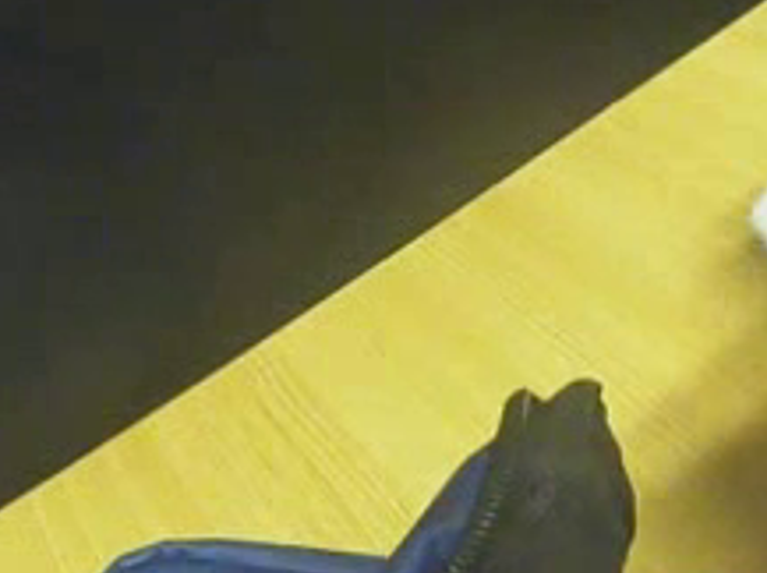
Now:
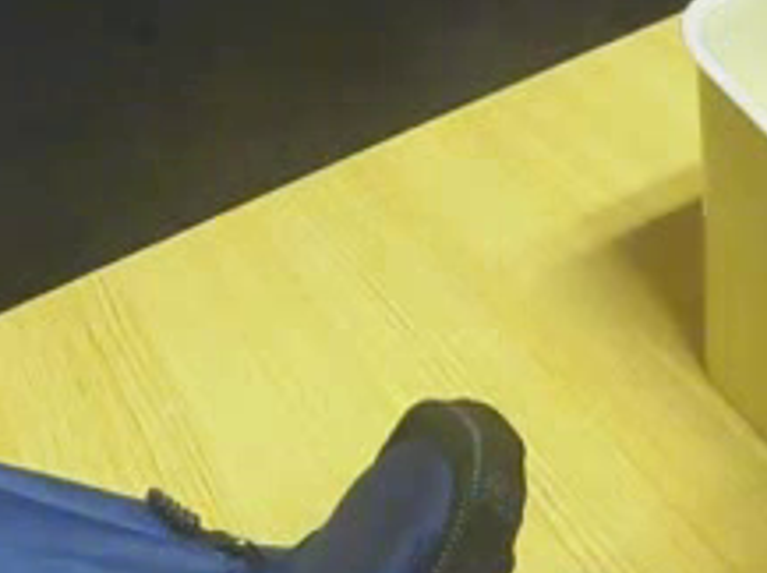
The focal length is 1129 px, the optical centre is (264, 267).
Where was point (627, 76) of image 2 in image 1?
[732, 74]
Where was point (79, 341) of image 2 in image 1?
[253, 416]
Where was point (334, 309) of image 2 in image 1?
[500, 347]
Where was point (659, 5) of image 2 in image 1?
[745, 1]
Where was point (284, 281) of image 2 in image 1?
[451, 326]
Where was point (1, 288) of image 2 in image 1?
[171, 373]
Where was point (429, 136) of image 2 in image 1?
[555, 162]
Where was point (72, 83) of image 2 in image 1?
[216, 164]
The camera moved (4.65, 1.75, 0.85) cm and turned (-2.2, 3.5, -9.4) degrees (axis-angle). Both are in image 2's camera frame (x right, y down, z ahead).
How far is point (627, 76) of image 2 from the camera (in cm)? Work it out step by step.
Same point in image 1: (732, 74)
Lens distortion: too large to triangulate
Estimated depth ≈ 63.6 cm
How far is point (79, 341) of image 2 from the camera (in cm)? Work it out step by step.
Same point in image 1: (253, 416)
Lens distortion: too large to triangulate
Estimated depth ≈ 58.9 cm
